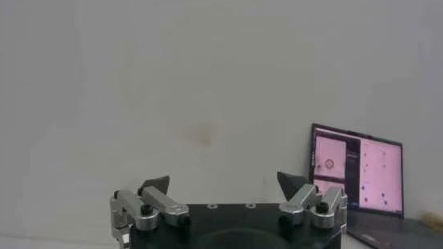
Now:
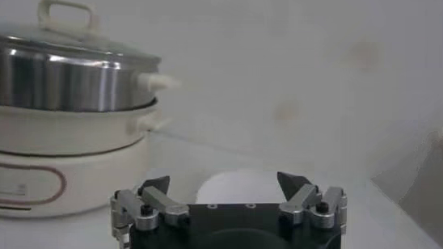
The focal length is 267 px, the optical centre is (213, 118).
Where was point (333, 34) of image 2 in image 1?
[173, 117]
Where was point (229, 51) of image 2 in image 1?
[69, 132]
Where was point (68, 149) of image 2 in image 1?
out of view
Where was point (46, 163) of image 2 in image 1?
out of view
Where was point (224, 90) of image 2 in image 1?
[63, 173]
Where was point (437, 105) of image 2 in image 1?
[263, 177]
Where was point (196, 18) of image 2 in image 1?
[32, 97]
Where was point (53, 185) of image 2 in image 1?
out of view
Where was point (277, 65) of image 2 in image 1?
[121, 145]
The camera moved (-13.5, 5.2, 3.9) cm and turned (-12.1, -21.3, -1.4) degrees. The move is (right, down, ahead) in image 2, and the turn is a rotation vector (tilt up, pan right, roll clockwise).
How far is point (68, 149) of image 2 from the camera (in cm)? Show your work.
Match in image 1: out of view, so can't triangulate
Estimated depth ≈ 32.4 cm
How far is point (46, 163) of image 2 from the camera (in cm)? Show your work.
Match in image 1: out of view, so can't triangulate
Estimated depth ≈ 31.6 cm
